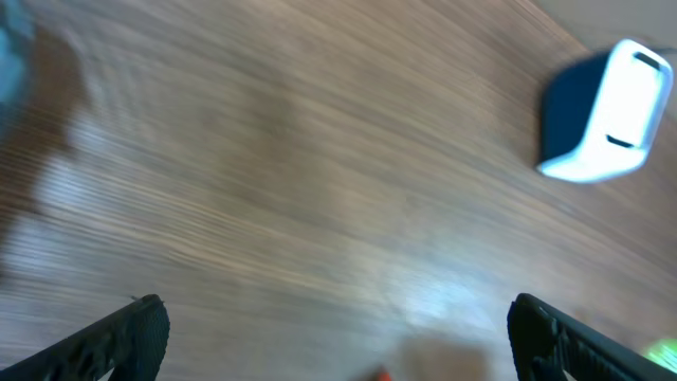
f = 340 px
Prompt: How far must the end effector move forward until its tips are level with the small white box-shaped barcode scanner?
1: 15.1 centimetres
2: 9.1 centimetres
3: 41.1 centimetres
4: 24.9 centimetres
Response: 4

Prompt: In the gripper's own coordinates, how far up or down is the small white box-shaped barcode scanner from its approach axis?
Response: 1.1 centimetres up.

Prompt: My fingers vs the small white box-shaped barcode scanner: how far apart, left to right?
1: 24.5 centimetres to the left
2: 24.5 centimetres to the right
Response: 2

